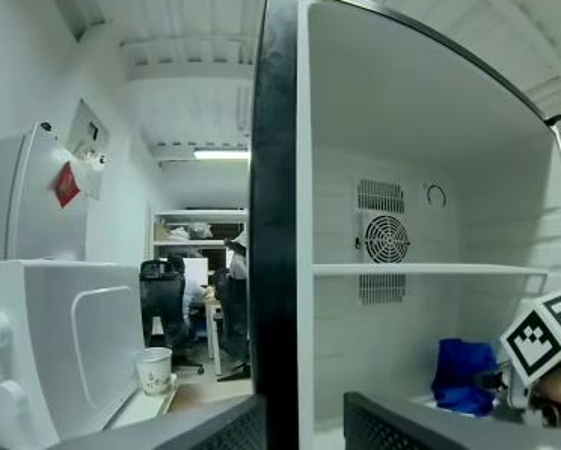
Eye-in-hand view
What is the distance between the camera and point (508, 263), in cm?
I'd say 25.5 cm.
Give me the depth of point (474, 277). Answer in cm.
Around 31.7 cm.
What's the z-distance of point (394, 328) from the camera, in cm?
Roughly 31.8 cm from the viewpoint.
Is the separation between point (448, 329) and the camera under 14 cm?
no
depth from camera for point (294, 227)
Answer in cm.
10.5 cm or so.
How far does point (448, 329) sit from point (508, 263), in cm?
~16.6 cm
